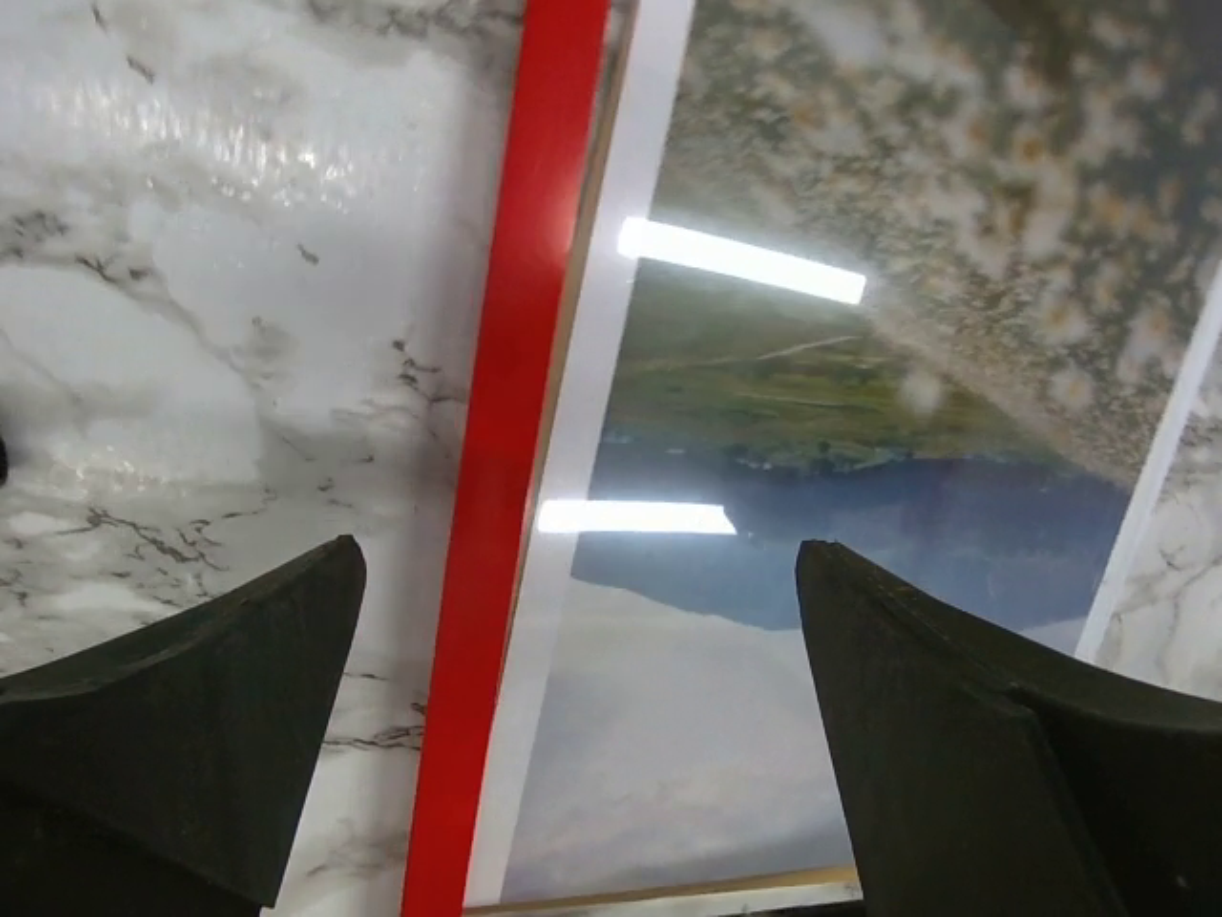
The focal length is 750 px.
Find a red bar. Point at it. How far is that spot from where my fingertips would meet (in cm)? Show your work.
Where the fingertips would meet: pixel (584, 562), depth ≈ 14.9 cm
Red bar: pixel (562, 33), depth ≈ 20.3 cm
Ahead = object depth - fingertip depth = 20.3 - 14.9 = 5.4 cm
Right of the fingertips ≈ -0.8 cm
Down from the fingertips ≈ -13.7 cm
Distance = √(ahead² + right² + down²) = √(5.4² + (-0.8)² + (-13.7)²) = 14.7 cm
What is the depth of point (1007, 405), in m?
0.299
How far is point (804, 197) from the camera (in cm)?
24.6
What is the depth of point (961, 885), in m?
0.086
